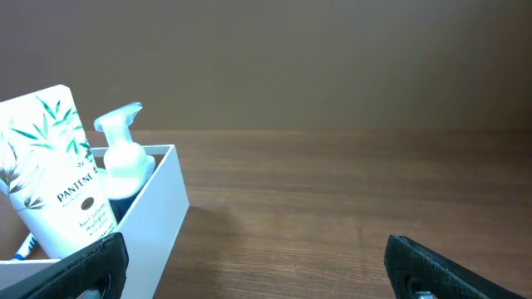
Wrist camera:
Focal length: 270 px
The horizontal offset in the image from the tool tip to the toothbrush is 26.9 cm left.
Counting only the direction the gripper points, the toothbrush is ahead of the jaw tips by 15.8 cm.
